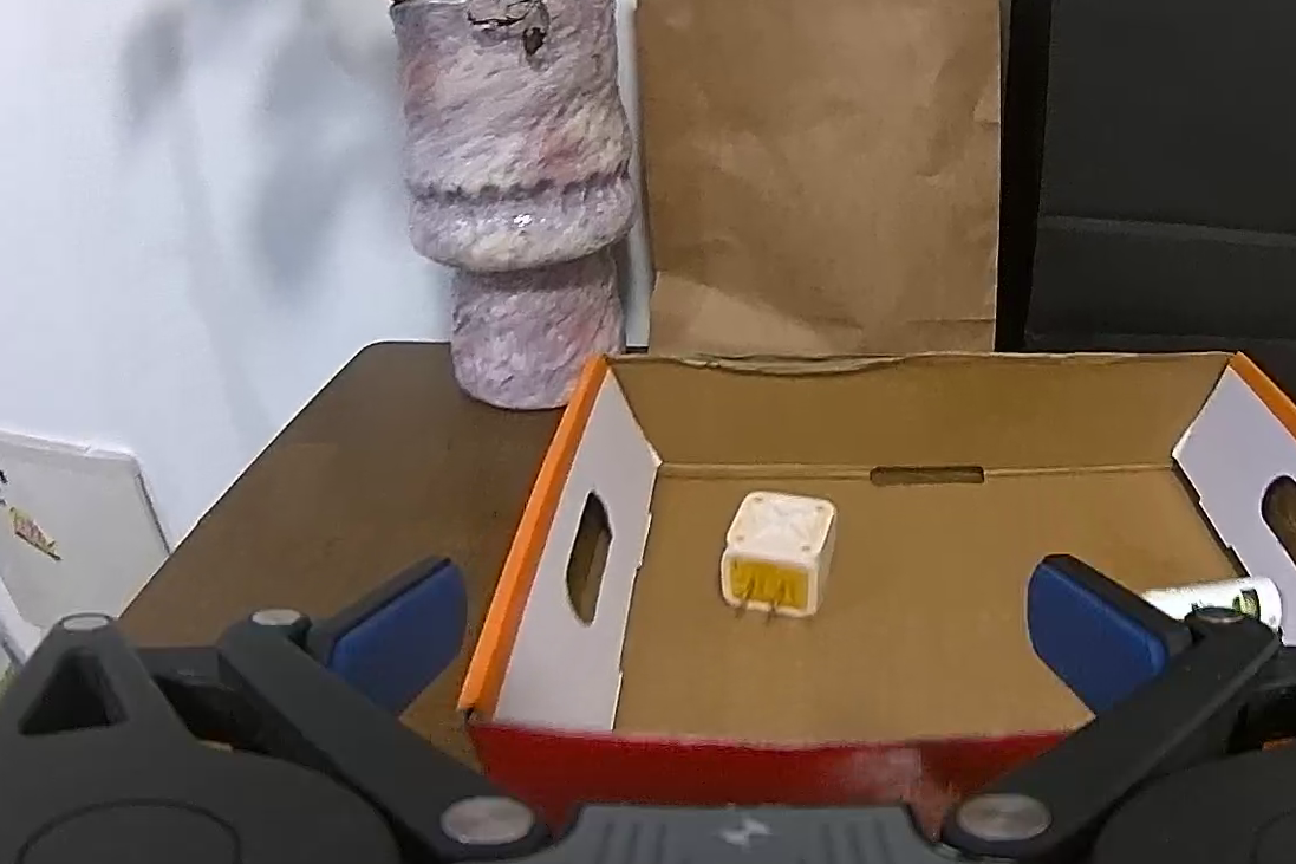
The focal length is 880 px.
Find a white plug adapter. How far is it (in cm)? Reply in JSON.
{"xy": [779, 553], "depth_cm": 35.1}
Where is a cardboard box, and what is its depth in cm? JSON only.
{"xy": [566, 504], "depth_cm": 33.6}
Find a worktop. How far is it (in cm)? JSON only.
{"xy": [330, 468], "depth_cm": 46.7}
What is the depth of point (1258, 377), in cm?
39.5
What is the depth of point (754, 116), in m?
0.494
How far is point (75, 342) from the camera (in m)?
0.696
